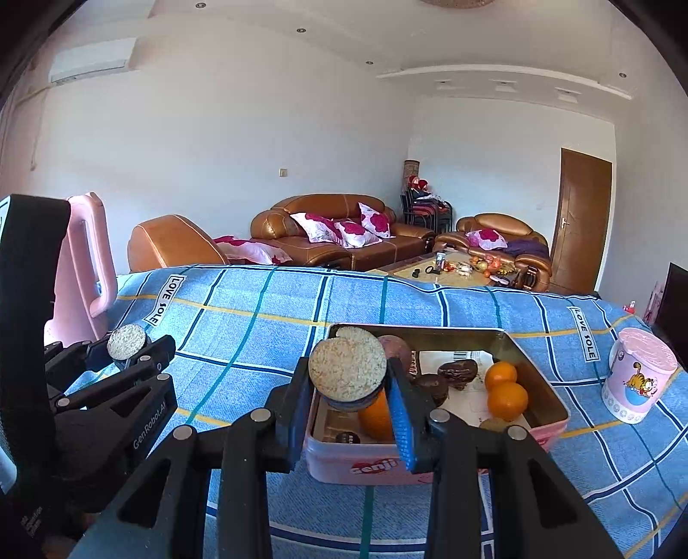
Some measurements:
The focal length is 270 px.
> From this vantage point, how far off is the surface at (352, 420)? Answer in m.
It's about 0.21 meters away.
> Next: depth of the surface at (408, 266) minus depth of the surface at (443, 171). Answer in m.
That's about -2.03 meters.
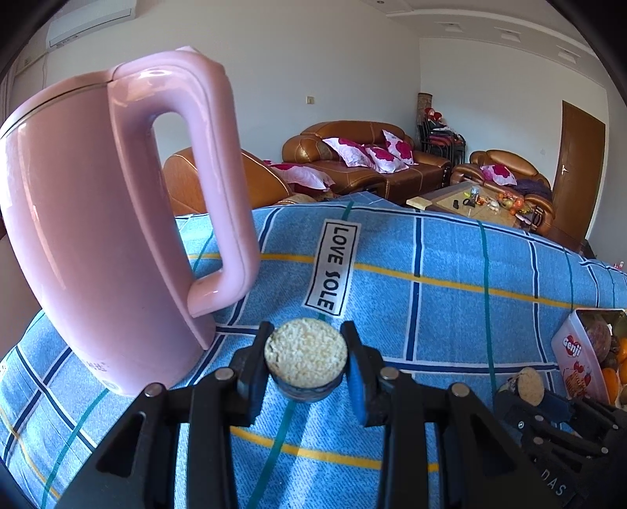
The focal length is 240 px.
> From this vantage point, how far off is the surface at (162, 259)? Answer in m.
It's about 0.13 meters away.
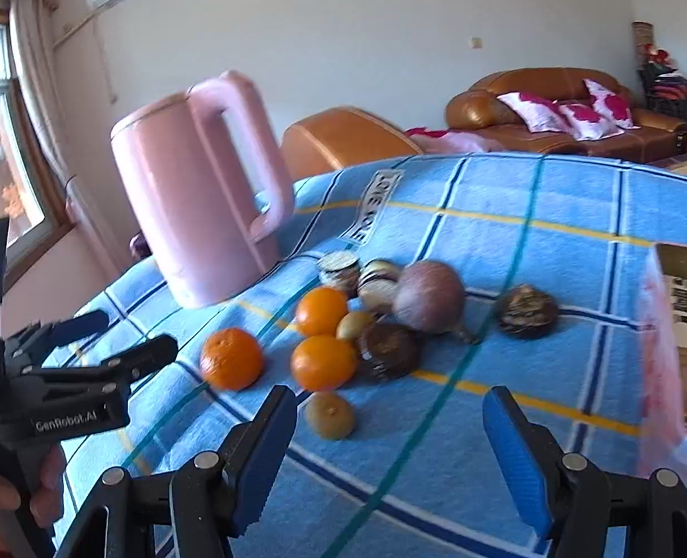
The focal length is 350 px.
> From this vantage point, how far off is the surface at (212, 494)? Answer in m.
It's about 0.07 meters away.
